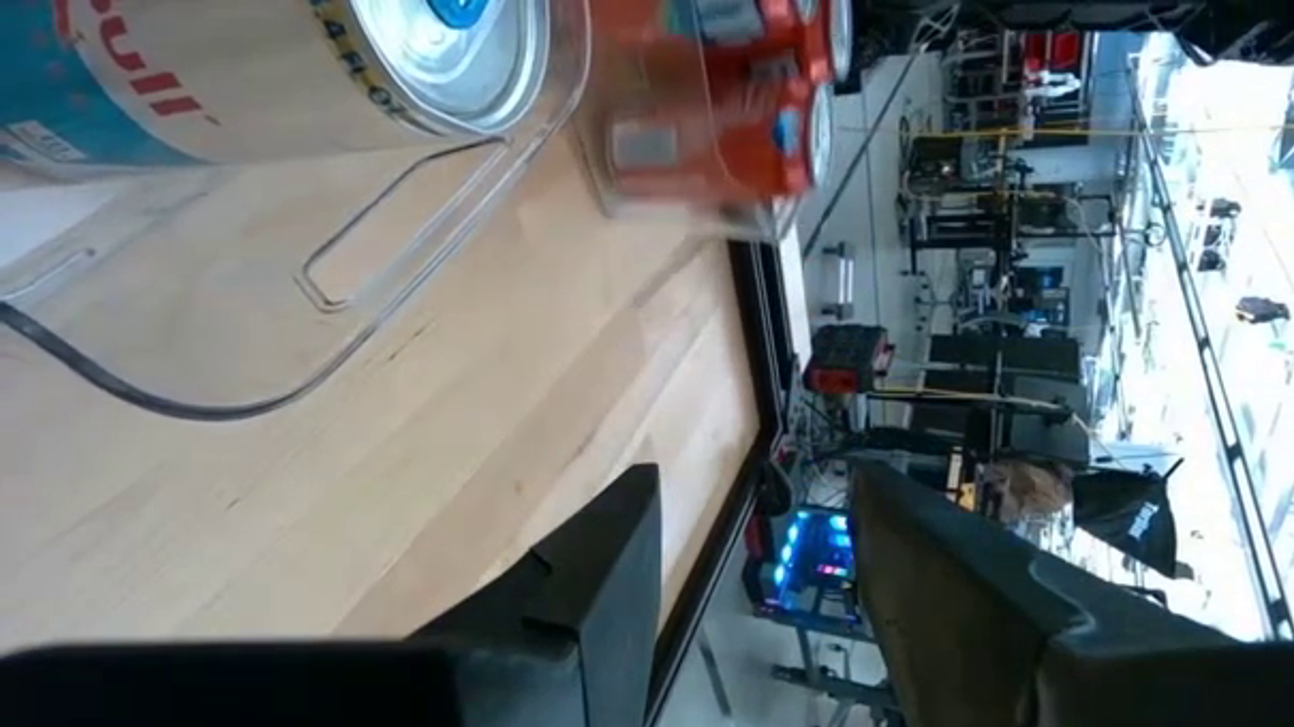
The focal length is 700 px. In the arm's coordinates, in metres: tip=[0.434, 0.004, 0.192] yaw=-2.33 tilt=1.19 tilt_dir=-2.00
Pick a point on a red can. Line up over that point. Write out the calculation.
Red can: pixel (743, 152)
Going straight down, the gripper lands at: (42, 437)
Gap right in the picture ~ 0.264 m
Gap up in the picture ~ 0.130 m
Picture right, in the arm's axes = (cos(yaw), sin(yaw)) = (cos(-2.33), sin(-2.33)) = (-0.688, -0.725)
Picture up, in the arm's axes = (-sin(yaw), cos(yaw)) = (0.725, -0.688)
Move = gap right * picture right + gap up * picture up = 0.264 * (-0.688, -0.725) + 0.130 * (0.725, -0.688) = (-0.087, -0.281) m
Goal = tip + move = (0.434, 0.004) + (-0.087, -0.281) = (0.347, -0.277) m
Distance to move = sqrt((-0.087)**2 + (-0.281)**2) = 0.294 m
Already lined up (within 0.02 m)? 0.294 >= 0.02, so no
